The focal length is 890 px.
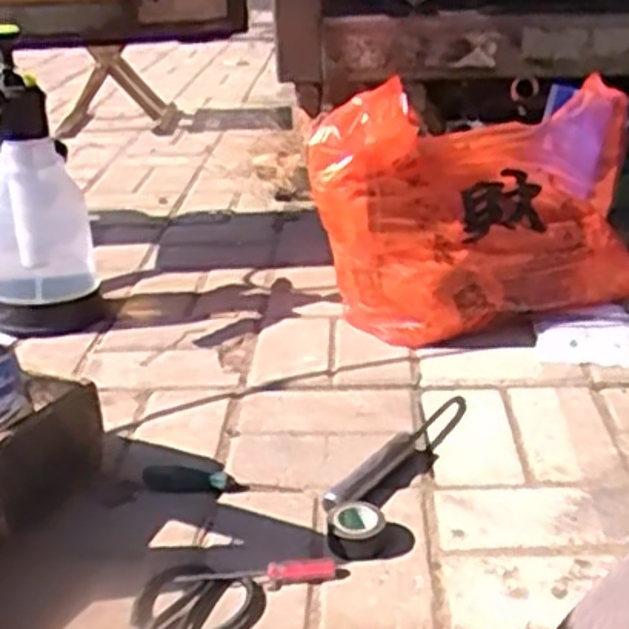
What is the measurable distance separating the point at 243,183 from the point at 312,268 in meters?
0.49

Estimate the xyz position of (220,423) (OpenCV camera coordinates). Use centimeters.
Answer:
(-10.0, 11.6, 94.9)

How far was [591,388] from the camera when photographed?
3.217 feet

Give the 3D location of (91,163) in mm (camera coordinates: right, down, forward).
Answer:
(-506, -338, 2129)

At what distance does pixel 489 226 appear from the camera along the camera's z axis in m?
1.09

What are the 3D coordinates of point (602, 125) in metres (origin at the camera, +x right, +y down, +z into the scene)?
(0.386, -0.251, 1.214)

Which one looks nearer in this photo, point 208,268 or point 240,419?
point 240,419

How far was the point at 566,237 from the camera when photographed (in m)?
1.13

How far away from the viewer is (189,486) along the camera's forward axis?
822 mm

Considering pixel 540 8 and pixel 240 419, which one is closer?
pixel 240 419

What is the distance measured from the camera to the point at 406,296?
42.33 inches

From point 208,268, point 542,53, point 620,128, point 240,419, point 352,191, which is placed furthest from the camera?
point 542,53

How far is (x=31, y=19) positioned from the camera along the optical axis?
4.163 feet

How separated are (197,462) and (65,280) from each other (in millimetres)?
447

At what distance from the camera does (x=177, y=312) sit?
1247 millimetres

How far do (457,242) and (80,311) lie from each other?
497 millimetres

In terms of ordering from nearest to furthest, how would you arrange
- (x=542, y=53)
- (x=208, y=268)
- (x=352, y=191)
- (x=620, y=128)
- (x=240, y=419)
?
1. (x=240, y=419)
2. (x=352, y=191)
3. (x=620, y=128)
4. (x=208, y=268)
5. (x=542, y=53)

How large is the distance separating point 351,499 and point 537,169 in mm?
588

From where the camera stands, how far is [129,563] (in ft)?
2.43

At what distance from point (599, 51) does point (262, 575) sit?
128.0 centimetres

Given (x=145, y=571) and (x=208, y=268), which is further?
(x=208, y=268)

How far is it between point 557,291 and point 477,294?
12.8cm

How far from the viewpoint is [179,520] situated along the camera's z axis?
788mm
